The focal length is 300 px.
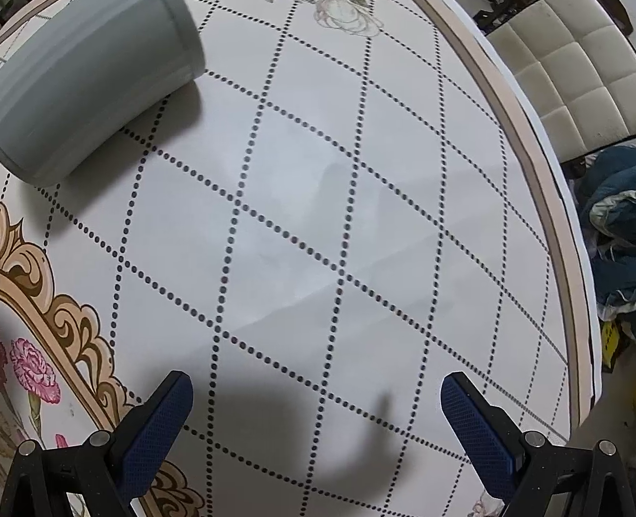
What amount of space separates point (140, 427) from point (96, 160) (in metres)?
0.142

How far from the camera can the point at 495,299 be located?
172 millimetres

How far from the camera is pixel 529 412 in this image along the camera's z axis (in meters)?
0.175

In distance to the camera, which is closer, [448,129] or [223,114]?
[223,114]

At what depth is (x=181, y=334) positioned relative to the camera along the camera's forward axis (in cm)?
13.2

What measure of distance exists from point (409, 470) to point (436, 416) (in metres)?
0.040

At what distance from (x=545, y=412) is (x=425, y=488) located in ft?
0.430

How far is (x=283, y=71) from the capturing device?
0.155 meters

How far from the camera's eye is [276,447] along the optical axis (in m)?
0.135

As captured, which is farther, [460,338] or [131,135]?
[460,338]

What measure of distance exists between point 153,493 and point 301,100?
24.6 centimetres

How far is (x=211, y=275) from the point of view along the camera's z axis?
138 millimetres

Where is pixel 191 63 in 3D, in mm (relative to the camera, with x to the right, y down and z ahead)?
(-56, -90, 107)

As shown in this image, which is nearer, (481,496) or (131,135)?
(131,135)

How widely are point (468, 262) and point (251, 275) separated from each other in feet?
0.415

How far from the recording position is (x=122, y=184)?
132 mm

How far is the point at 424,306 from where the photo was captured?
159 mm

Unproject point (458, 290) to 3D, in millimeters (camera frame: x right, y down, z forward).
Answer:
(84, 18, 165)

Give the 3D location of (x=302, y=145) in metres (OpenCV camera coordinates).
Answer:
(-0.008, -0.060, 0.153)

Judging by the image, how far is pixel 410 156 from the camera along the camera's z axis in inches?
6.54

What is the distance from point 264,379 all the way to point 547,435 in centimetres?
26.2
